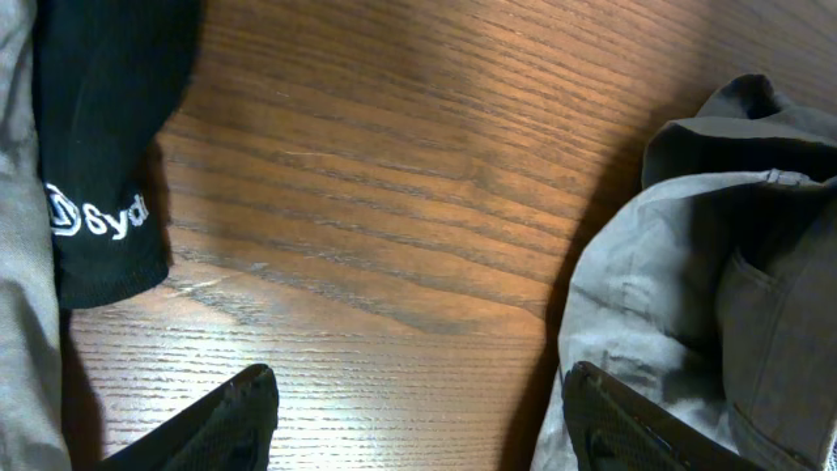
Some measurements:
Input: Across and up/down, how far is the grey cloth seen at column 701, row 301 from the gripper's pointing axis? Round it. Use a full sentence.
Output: To line the gripper up with the grey cloth seen at column 701, row 301 in its own frame, it should move 14 centimeters right and 5 centimeters down.
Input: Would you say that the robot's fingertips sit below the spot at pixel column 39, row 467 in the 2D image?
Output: No.
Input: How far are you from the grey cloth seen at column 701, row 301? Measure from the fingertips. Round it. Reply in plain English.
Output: Straight-line range from the fingertips to the grey cloth seen at column 701, row 301: 18 centimeters.
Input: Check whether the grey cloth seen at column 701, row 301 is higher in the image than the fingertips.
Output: Yes.
